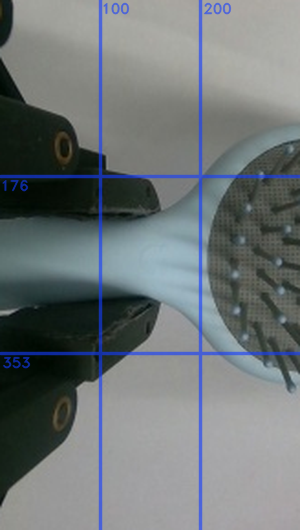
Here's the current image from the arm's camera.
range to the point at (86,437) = 16.8 cm
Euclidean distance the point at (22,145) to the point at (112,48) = 12.9 cm
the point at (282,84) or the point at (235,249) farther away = the point at (282,84)
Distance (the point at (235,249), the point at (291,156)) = 2.6 cm
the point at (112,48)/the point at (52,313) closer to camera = the point at (52,313)
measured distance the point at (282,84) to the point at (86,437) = 18.2 cm
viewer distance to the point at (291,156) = 9.0 cm
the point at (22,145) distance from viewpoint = 5.8 cm
